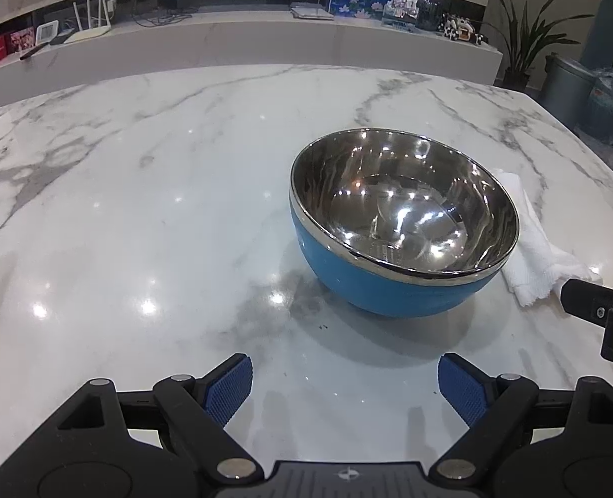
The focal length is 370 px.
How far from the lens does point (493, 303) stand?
0.226 m

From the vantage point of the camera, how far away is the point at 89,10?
1.146 m

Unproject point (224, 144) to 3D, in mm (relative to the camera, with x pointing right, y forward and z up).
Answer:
(-78, 338, 98)

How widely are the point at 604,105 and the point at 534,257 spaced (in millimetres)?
2019

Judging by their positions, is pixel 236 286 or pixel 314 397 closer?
pixel 314 397

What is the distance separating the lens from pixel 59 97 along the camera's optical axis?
442 mm

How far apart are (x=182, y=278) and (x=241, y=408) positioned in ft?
0.306

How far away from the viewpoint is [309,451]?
0.157 m

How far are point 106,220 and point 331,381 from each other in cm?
20.4

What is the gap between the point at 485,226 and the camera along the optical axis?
195mm

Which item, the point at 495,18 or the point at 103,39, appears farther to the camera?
the point at 495,18

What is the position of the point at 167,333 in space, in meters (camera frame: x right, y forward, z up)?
(-0.079, 0.196, -0.046)

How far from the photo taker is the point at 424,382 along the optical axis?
18.5 centimetres

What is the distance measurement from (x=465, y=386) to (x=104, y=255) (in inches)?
9.19

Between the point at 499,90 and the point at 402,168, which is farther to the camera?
the point at 499,90

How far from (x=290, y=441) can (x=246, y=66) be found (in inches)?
19.97

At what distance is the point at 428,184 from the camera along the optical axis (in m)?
0.231

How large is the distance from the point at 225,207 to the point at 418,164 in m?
0.141

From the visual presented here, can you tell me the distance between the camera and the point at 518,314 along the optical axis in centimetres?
22.0

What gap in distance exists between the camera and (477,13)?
1379 mm

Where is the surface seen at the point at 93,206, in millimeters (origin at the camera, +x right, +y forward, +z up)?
(-174, 268, 36)

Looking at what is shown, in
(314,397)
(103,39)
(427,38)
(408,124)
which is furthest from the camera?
(427,38)

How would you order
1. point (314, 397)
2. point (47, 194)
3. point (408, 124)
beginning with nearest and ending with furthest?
point (314, 397), point (47, 194), point (408, 124)
